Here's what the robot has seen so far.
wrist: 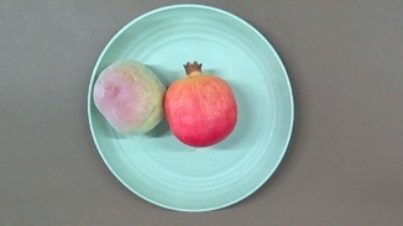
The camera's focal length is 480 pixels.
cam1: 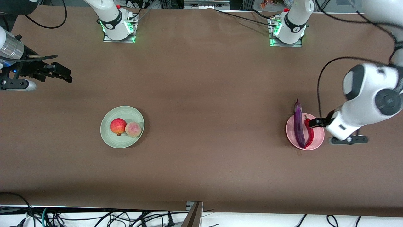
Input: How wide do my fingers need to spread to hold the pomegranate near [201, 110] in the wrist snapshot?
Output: 7.9 cm
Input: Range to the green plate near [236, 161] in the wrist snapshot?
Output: 55.2 cm
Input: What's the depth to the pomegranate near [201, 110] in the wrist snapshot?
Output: 47.5 cm
